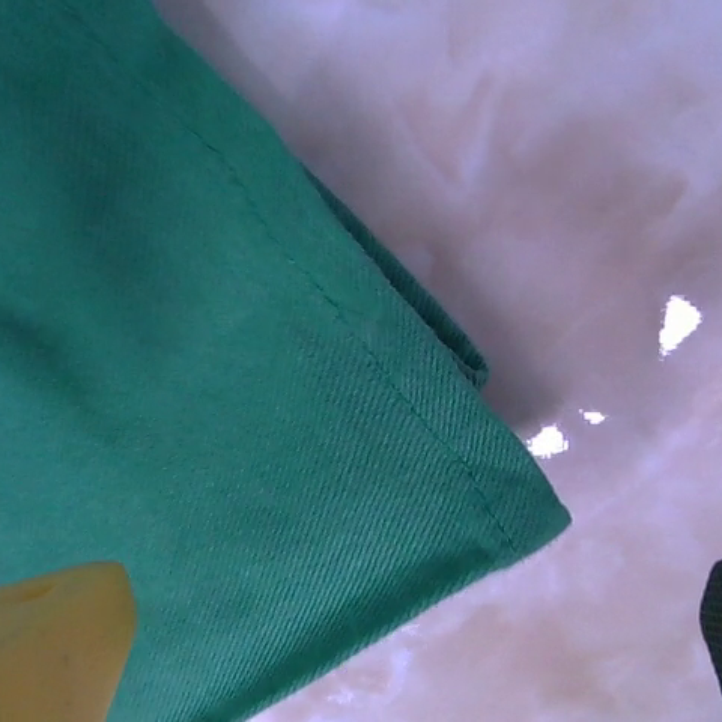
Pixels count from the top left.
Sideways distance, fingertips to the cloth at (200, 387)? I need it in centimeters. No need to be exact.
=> left: 5
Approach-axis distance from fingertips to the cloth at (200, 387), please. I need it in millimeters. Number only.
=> 42
